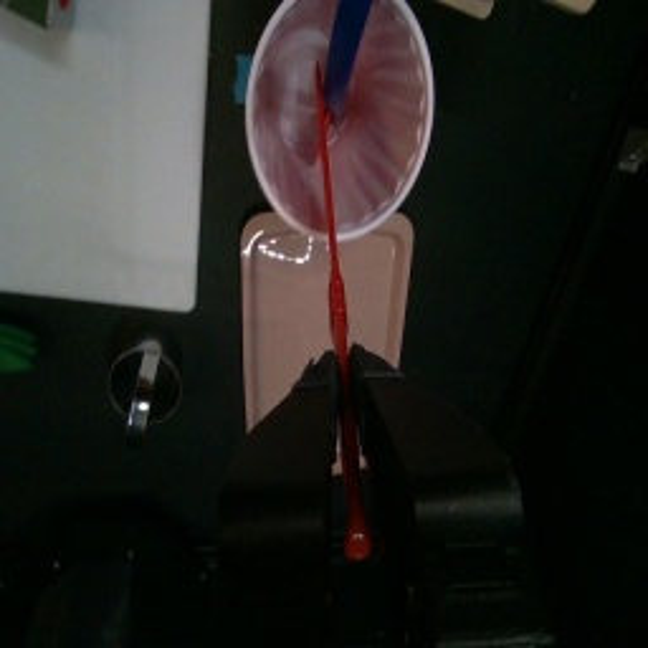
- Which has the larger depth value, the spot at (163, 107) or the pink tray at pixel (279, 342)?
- The pink tray at pixel (279, 342).
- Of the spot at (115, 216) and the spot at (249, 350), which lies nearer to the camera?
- The spot at (115, 216).
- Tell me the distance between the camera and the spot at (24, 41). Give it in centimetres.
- 26.9 cm.
